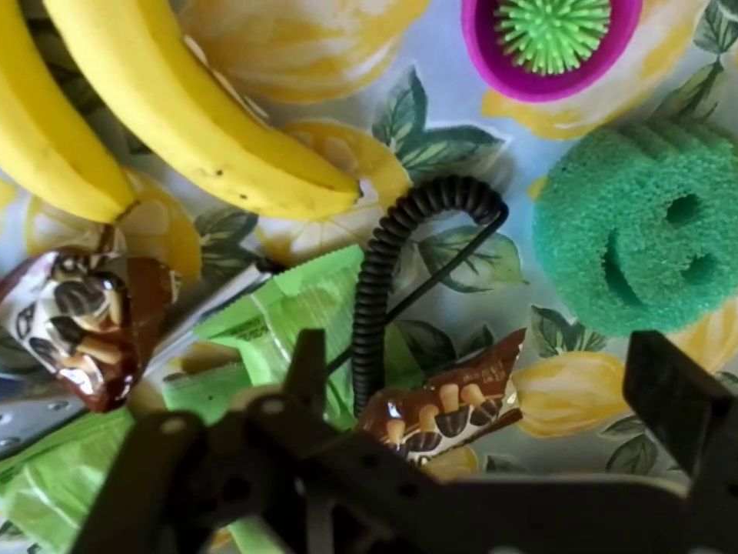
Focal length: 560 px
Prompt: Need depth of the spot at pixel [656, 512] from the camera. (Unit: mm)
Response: 87

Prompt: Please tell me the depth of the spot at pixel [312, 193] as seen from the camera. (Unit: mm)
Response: 220

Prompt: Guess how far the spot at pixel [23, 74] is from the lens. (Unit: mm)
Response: 191

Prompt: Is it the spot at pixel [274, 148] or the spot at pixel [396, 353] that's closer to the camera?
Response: spot at pixel [274, 148]

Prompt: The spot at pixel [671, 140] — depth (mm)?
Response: 223

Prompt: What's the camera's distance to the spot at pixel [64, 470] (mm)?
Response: 288

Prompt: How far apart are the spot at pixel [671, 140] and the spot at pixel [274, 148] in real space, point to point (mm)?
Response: 156

